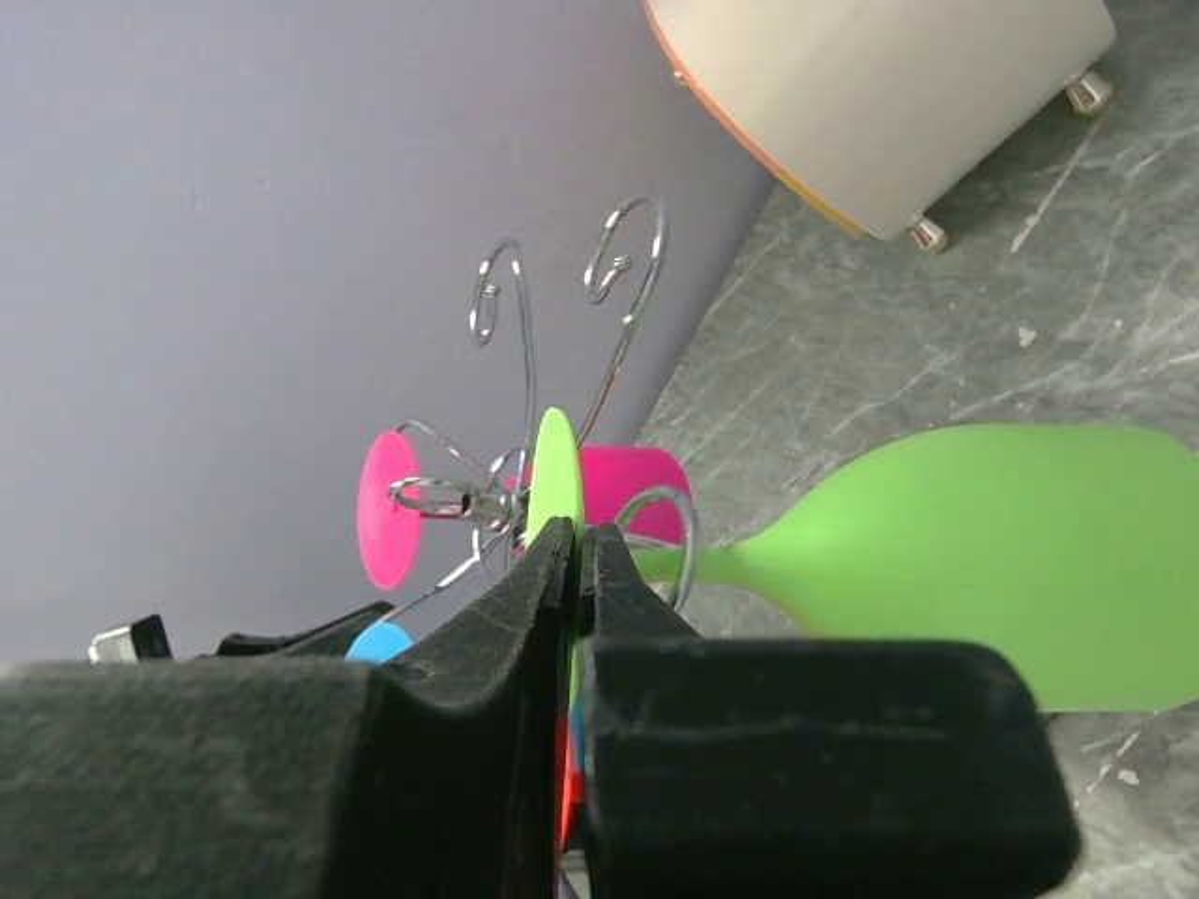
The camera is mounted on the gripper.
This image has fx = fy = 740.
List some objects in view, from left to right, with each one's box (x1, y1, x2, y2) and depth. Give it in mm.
- pink utensil: [358, 431, 691, 590]; 358 mm
- white toaster: [646, 0, 1115, 251]; 406 mm

